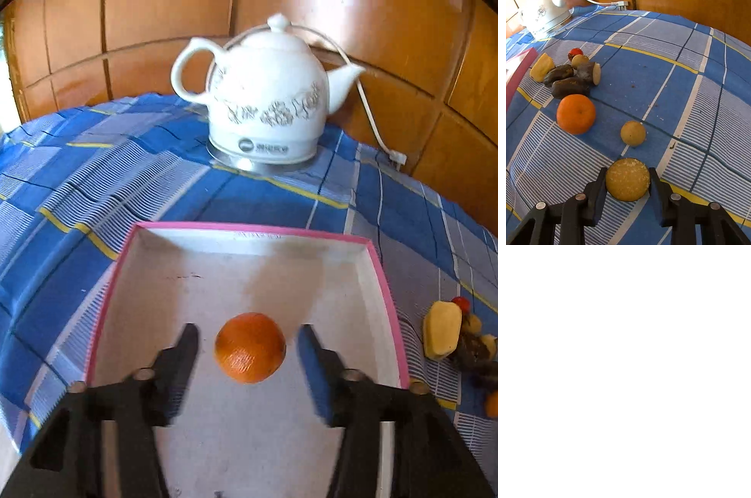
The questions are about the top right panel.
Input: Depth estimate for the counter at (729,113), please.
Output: roughly 13.6 cm
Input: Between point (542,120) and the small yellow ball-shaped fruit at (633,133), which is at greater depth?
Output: point (542,120)
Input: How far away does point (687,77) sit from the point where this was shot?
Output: roughly 16.4 cm
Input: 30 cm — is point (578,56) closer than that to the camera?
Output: yes
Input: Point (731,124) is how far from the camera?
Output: roughly 13.0 cm
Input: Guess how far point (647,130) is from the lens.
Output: roughly 13.8 cm
